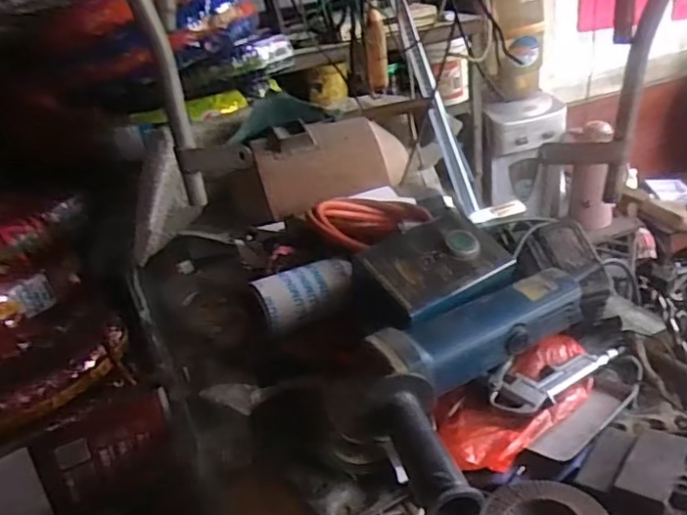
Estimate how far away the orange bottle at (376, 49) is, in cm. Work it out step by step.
Endpoints: (372, 5), (378, 93)
True size ≈ 15.2 cm
Size in the image = √((378 − 372)² + (93 − 5)²) = 88 px
Focal length ≈ 610 px
Depth = focal length × true size ÷ size in the image = 610 × 15.2 ÷ 88 = 105.4 cm
